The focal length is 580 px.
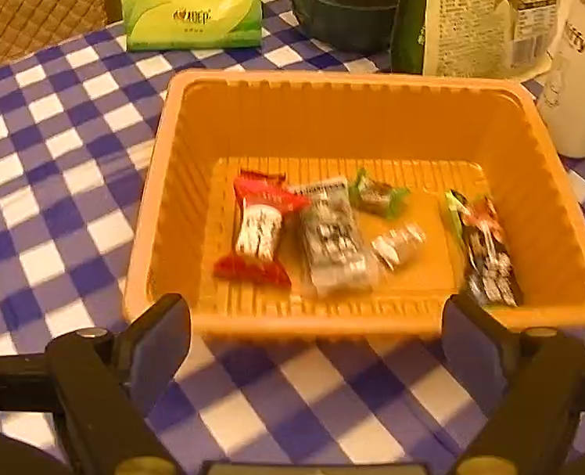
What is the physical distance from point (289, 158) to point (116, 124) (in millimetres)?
149

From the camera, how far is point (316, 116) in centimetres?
42.7

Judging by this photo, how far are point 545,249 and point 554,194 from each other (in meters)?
0.037

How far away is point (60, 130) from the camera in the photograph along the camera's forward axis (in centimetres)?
46.1

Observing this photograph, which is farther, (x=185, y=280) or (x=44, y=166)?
(x=44, y=166)

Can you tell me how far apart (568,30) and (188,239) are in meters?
0.324

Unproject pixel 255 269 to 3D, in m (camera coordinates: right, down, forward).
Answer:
(-0.024, 0.020, 0.370)

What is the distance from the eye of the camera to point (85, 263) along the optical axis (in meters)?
0.380

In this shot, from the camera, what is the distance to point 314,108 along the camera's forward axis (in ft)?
1.384

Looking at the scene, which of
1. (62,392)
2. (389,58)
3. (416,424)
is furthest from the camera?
(389,58)

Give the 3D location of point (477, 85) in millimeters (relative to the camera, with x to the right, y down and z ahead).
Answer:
(140, -113, 415)

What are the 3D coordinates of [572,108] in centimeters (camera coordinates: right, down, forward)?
(22.8, -10.1, 42.9)

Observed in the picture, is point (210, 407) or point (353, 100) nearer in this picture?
point (210, 407)

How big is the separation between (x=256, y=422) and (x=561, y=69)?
0.349m

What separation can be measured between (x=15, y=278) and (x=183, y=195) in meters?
0.132

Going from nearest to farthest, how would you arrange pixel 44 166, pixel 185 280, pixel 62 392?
pixel 62 392 < pixel 185 280 < pixel 44 166

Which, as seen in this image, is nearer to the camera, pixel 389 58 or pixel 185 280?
pixel 185 280

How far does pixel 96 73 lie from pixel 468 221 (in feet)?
1.168

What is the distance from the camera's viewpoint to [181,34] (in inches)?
20.11

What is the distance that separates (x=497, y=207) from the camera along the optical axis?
42.1 cm

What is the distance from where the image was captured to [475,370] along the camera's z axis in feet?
0.372

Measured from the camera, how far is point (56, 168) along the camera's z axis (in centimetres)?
42.9

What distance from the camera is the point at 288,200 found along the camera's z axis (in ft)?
1.220
